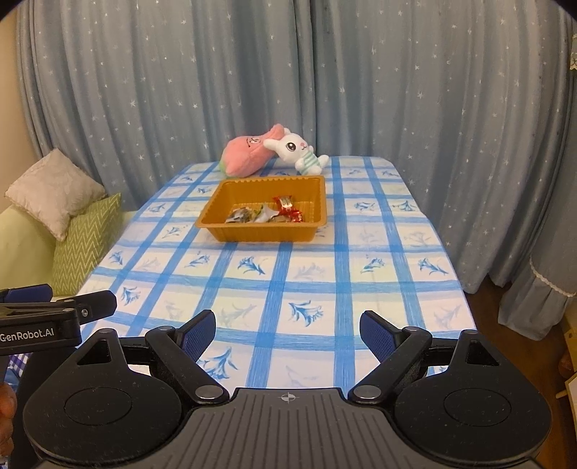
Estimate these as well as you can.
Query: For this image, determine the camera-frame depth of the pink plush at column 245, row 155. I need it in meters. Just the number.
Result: 0.769
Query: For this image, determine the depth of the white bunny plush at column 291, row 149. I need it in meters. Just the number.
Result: 0.732
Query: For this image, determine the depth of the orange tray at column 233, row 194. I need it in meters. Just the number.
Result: 0.689
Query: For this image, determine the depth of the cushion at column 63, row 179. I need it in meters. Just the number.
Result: 0.935
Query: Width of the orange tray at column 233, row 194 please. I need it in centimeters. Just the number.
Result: 26.9
